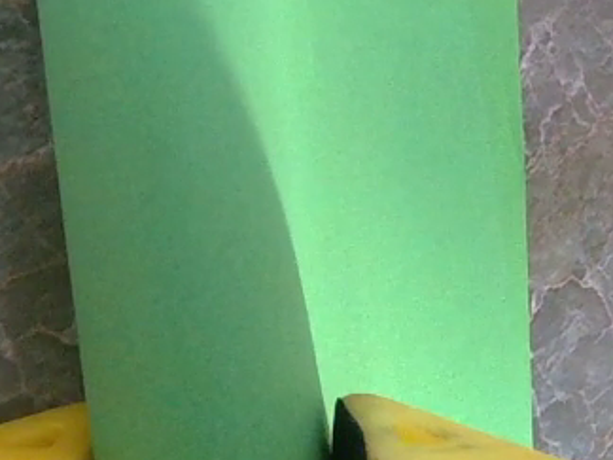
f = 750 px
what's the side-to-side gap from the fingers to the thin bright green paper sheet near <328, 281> Right by 1.6 centimeters.
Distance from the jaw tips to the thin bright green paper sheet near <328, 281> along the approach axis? ~1.9 centimeters.
